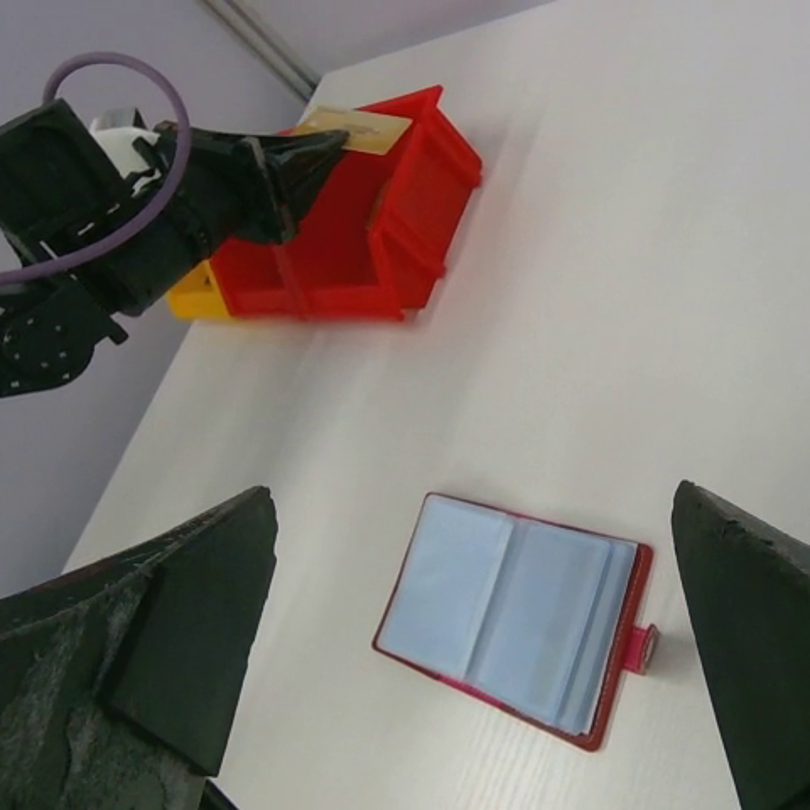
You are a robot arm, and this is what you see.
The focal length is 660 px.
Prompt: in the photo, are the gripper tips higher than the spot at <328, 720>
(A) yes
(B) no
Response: (A) yes

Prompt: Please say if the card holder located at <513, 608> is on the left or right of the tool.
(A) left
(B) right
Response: (B) right

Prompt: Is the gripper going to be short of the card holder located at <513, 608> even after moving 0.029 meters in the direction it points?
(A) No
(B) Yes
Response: (B) Yes

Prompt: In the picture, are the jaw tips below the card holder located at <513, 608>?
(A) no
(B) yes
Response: (A) no

